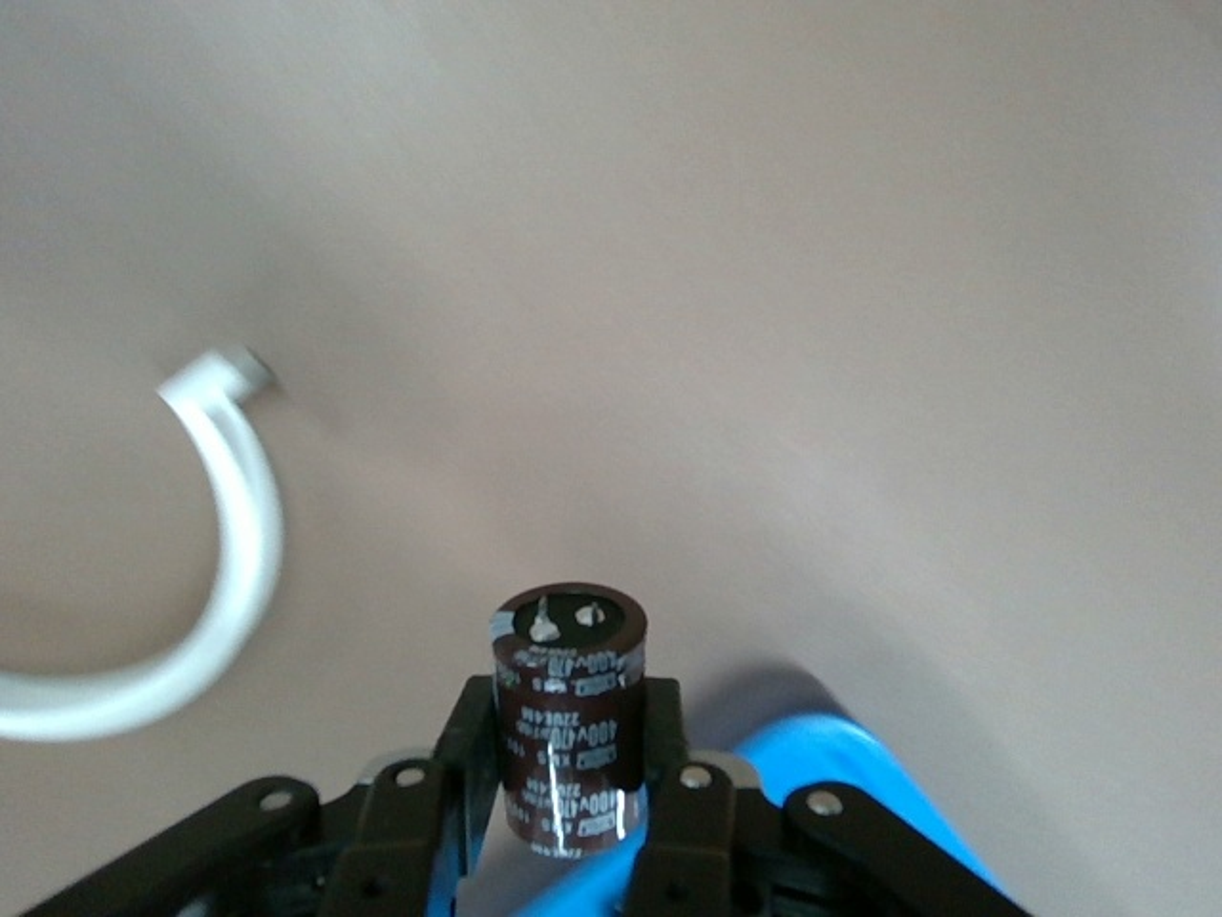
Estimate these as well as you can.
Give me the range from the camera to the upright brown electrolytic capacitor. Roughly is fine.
0.13m.
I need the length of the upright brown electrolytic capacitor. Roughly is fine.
0.05m or so.
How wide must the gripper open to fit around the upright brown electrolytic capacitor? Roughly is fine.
Somewhere near 0.03m.
